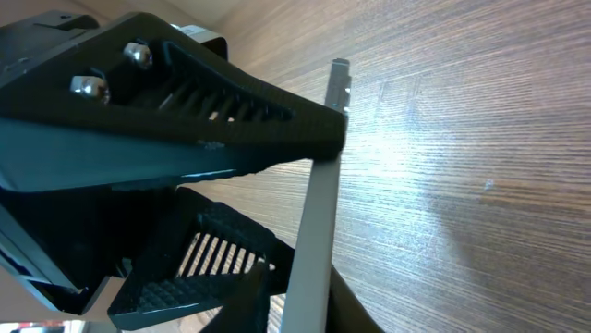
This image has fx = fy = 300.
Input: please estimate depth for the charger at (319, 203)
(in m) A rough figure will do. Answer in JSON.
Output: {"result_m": 0.08}
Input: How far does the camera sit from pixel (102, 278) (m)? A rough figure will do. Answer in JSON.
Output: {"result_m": 0.12}
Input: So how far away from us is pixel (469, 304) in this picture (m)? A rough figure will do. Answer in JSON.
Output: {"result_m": 0.19}
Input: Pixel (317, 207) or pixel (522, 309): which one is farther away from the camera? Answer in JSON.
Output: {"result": "pixel (522, 309)"}
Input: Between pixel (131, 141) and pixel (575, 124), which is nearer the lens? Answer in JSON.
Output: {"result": "pixel (131, 141)"}
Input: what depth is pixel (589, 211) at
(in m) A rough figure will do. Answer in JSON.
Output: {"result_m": 0.16}
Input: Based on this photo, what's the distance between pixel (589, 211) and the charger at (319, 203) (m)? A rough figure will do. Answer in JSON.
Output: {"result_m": 0.17}
